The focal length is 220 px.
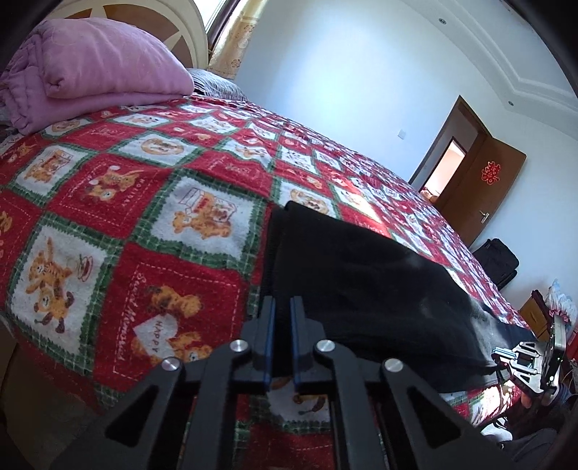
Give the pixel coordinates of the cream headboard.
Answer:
[144,21]

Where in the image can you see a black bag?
(498,260)

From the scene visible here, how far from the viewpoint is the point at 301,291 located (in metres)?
0.14

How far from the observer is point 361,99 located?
1856mm

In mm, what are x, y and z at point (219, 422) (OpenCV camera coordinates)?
(-16, 46, 42)

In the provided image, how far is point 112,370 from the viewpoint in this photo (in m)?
0.07

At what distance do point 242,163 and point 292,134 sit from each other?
1.463ft

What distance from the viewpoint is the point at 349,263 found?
6.83 inches

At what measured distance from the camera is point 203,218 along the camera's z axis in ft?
0.53

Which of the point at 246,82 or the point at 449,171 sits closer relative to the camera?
the point at 246,82

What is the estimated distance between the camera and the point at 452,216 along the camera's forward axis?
233.3 cm

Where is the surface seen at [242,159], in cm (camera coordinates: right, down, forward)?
(-5.3, -11.4, 27.1)

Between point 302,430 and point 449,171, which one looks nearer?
point 302,430

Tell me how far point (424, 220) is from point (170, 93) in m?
0.85

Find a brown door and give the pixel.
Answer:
(480,188)

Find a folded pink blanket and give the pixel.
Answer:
[94, 68]

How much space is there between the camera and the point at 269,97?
1900 mm

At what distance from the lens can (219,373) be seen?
6.1 cm

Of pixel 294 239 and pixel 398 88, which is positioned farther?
pixel 398 88

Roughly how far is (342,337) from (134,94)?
524 mm

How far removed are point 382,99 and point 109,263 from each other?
262.8 cm
